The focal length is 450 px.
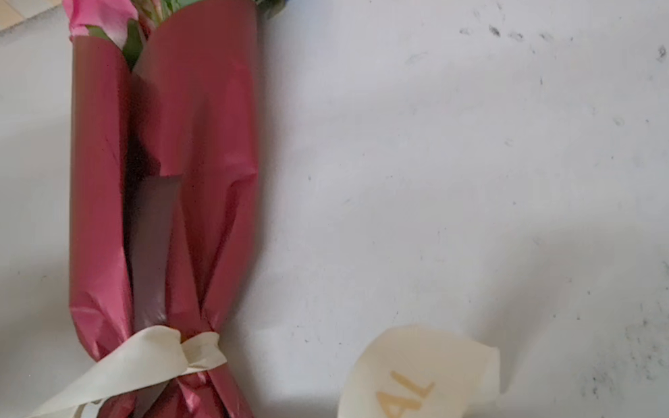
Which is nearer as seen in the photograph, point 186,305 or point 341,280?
point 186,305

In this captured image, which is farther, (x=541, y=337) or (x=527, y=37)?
(x=527, y=37)

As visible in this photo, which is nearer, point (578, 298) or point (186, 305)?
point (578, 298)

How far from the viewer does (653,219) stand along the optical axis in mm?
196

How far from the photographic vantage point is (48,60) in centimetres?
49.4

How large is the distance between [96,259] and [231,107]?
11.1 centimetres

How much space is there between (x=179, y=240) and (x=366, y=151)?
0.388 ft

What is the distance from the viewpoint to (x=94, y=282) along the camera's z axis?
0.23 metres

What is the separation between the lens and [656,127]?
0.22 m

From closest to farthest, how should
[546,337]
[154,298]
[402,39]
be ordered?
[546,337] < [154,298] < [402,39]

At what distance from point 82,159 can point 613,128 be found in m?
0.28

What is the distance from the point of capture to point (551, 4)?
0.28 m

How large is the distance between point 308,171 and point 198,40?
95mm

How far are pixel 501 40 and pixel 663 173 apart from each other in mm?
120

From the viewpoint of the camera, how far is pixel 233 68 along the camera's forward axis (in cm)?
29.4

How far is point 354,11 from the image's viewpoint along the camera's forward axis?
1.125 feet

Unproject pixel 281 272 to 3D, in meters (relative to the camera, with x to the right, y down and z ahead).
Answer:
(-0.030, 0.036, 0.264)

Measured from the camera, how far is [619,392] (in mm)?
170

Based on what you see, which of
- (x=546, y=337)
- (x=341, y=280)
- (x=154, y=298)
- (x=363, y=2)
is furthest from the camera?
(x=363, y=2)

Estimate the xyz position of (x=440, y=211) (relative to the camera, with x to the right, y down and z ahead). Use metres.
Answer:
(0.058, 0.002, 0.242)

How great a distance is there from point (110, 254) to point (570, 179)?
22.9 cm

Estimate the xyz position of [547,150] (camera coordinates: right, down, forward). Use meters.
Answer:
(0.112, -0.027, 0.233)

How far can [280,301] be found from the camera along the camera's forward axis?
0.836 ft
